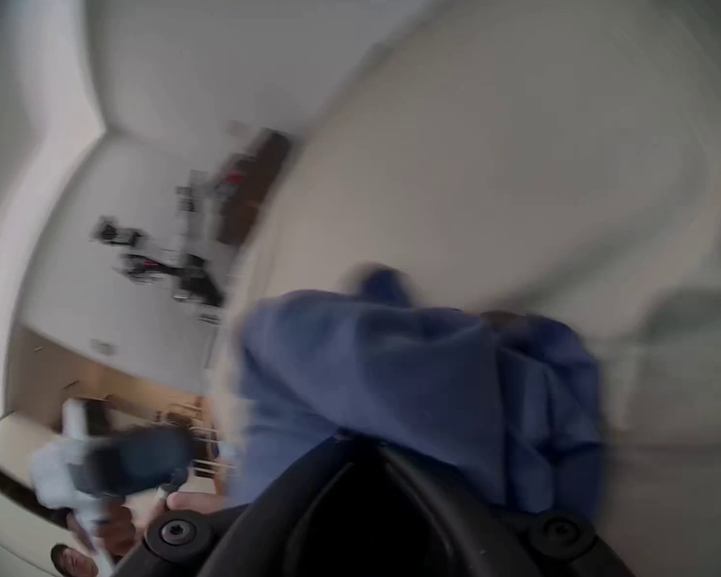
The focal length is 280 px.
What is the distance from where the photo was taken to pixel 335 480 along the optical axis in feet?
0.21

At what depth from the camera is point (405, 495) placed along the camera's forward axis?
0.06 m

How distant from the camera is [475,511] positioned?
0.05 meters

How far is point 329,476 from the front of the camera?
64 mm

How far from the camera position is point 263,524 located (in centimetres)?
4.4

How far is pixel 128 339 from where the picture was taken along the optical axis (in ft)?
4.42

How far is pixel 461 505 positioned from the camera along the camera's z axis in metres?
0.05
